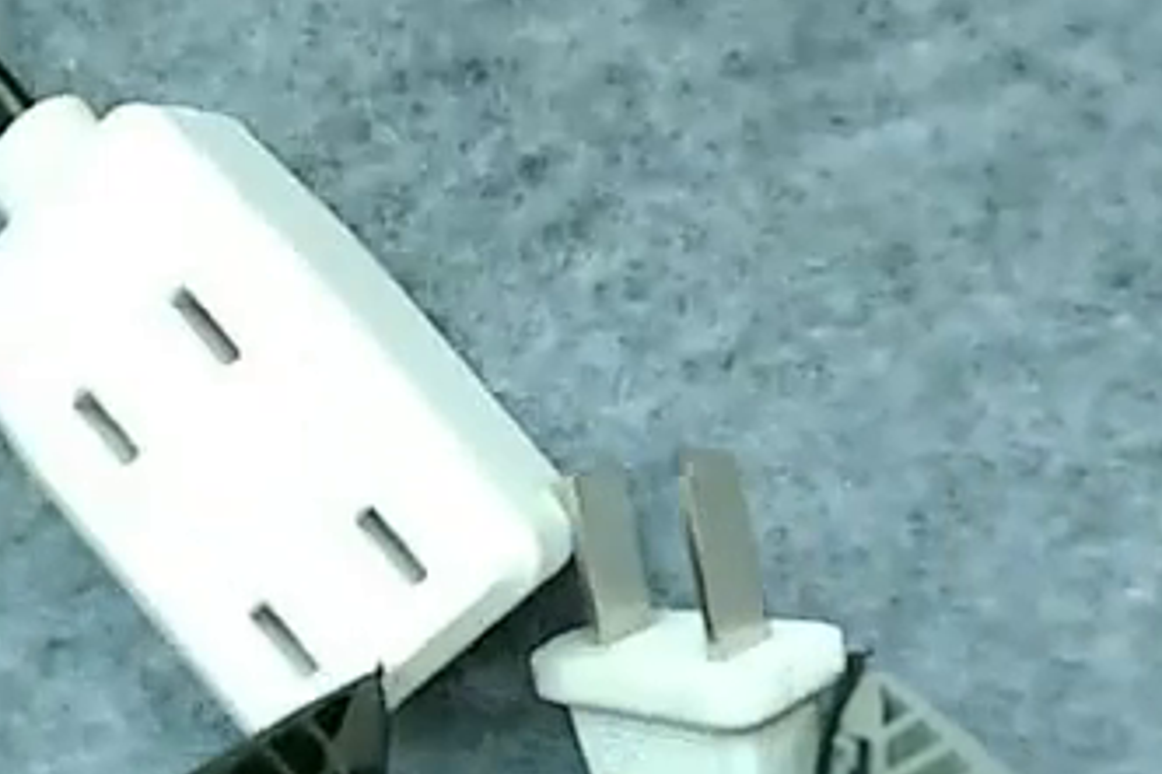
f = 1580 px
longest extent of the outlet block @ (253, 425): 5.7 cm
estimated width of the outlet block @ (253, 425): 3.3 cm
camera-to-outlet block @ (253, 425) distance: 12.5 cm
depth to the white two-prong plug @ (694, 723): 11.7 cm
